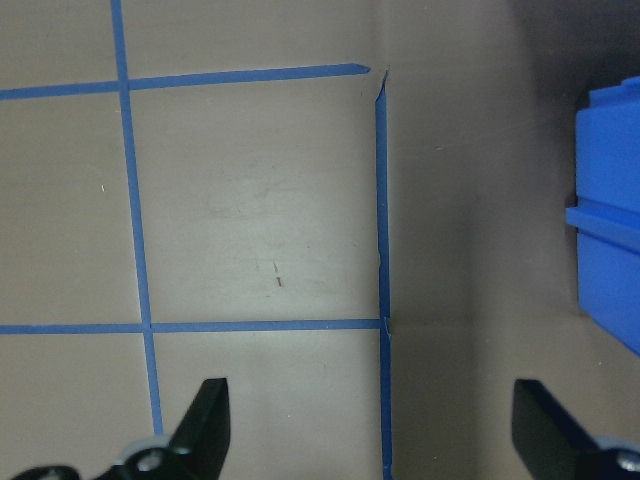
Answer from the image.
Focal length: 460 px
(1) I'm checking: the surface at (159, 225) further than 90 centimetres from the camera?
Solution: no
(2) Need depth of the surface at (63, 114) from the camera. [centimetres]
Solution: About 44.7 centimetres from the camera.
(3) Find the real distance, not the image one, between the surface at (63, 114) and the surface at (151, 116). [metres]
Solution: Straight line: 0.089 metres.
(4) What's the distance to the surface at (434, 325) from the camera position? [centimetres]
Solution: Depth: 44.4 centimetres.
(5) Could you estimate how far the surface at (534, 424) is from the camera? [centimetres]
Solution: I'd estimate 12.4 centimetres.
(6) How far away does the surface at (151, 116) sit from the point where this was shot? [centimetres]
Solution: Its depth is about 43.9 centimetres.
